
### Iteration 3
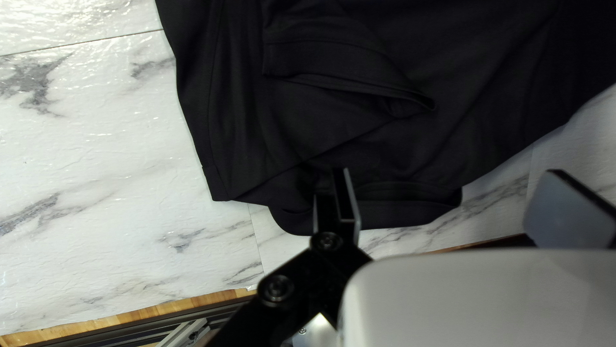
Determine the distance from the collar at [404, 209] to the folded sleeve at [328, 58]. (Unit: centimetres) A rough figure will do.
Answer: 16
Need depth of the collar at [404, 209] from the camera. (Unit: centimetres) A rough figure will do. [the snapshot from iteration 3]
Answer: 33

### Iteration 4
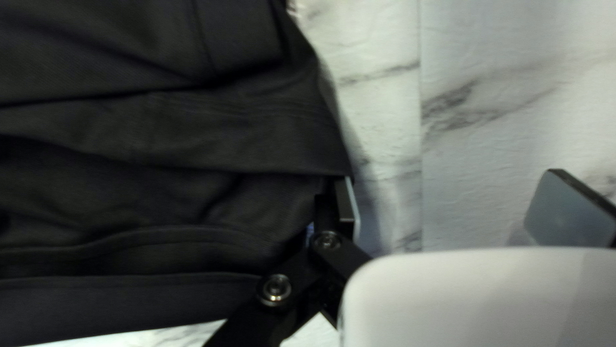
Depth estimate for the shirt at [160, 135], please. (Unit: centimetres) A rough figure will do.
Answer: 14
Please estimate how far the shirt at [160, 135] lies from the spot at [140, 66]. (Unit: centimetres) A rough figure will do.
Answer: 3
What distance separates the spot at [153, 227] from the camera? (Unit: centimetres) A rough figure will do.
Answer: 16
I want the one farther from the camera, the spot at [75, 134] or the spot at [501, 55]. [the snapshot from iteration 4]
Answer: spot at [501, 55]
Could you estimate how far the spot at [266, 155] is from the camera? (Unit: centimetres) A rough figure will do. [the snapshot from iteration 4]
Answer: 15
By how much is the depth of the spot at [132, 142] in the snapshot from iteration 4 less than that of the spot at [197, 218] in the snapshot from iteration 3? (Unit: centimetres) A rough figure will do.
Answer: 20
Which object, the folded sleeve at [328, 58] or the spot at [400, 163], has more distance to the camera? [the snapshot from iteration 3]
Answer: spot at [400, 163]
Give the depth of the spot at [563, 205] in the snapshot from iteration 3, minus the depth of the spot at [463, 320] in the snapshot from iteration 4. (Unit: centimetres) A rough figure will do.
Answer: 6
